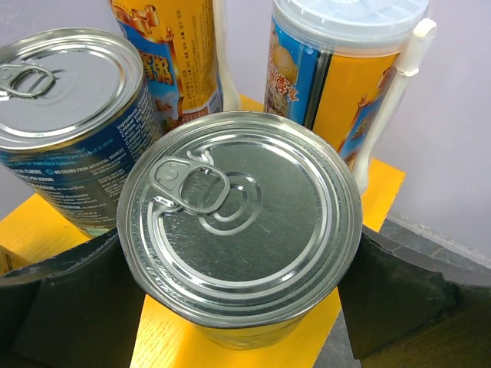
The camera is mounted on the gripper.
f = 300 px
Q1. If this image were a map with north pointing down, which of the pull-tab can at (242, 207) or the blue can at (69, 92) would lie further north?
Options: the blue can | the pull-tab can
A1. the pull-tab can

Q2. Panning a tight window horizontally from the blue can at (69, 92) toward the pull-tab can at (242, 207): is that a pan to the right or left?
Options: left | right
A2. right

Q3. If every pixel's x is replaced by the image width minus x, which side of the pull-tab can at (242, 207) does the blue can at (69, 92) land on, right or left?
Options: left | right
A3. right

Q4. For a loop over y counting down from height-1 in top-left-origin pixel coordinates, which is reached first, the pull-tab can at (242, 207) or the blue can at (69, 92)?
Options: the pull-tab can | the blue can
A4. the pull-tab can

